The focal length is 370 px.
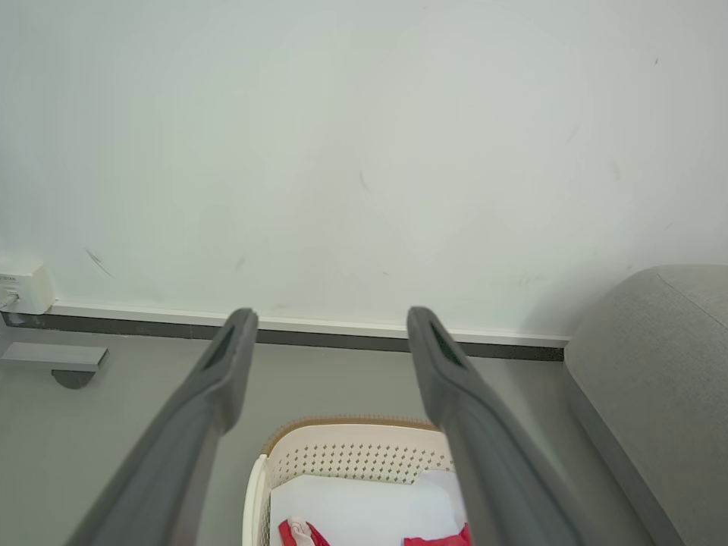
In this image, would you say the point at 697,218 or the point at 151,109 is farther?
the point at 697,218

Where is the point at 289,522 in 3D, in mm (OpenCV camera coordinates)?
(-88, 298, 419)

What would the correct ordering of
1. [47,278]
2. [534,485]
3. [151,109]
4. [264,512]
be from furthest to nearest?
[47,278], [151,109], [264,512], [534,485]

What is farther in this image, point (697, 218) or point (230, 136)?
point (697, 218)

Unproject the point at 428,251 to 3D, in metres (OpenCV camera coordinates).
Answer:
(0.121, -0.041, 0.714)

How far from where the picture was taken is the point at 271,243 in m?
0.67

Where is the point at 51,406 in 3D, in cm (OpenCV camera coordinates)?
(-53.8, 23.0, 56.3)

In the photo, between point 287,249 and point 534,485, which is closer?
point 534,485

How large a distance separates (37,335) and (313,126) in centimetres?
69.1

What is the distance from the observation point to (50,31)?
45.9 centimetres

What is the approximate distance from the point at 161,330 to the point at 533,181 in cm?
76.7

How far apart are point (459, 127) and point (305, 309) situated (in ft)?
1.42

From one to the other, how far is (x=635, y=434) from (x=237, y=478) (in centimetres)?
59.4

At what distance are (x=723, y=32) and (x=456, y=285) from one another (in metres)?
0.55

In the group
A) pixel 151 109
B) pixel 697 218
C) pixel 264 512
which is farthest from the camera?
pixel 697 218

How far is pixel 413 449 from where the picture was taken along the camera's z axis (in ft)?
1.68

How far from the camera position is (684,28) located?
564 millimetres

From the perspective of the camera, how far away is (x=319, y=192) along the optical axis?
629mm

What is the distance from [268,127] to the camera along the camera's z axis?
1.852ft

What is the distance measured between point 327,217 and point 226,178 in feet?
0.59

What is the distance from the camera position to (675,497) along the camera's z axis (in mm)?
492

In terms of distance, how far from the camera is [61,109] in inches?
20.08

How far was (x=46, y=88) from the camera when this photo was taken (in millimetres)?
493
